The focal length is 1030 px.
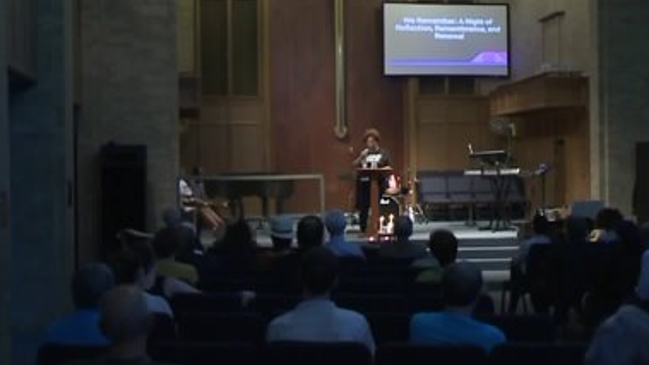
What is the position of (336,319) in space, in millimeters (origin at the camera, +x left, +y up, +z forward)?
(-47, -525, 3966)

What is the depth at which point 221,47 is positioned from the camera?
17711 mm

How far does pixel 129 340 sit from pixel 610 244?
4.92 meters

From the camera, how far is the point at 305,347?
365cm

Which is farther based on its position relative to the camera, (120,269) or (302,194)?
(302,194)

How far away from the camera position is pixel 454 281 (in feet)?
12.9

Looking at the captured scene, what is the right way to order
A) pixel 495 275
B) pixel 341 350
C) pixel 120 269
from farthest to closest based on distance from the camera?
pixel 495 275 > pixel 120 269 > pixel 341 350

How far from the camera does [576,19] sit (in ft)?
50.2

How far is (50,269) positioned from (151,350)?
21.4ft

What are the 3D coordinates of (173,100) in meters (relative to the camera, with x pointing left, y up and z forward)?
(1.97, 1.08, 13.61)

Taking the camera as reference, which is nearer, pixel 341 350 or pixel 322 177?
pixel 341 350

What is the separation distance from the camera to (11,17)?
29.0ft

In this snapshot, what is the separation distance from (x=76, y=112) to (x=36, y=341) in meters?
4.37

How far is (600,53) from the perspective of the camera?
13.9 m

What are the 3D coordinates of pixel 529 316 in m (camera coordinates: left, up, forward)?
(-0.90, -0.58, 4.49)

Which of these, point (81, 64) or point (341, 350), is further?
point (81, 64)

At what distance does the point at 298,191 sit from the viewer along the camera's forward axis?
17.5m

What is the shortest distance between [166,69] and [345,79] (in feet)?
16.4

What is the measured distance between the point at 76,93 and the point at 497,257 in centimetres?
562

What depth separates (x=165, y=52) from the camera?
44.7 feet

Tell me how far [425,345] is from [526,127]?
14043 mm

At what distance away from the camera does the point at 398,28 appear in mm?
16510

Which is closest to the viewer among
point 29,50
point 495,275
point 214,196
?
point 29,50
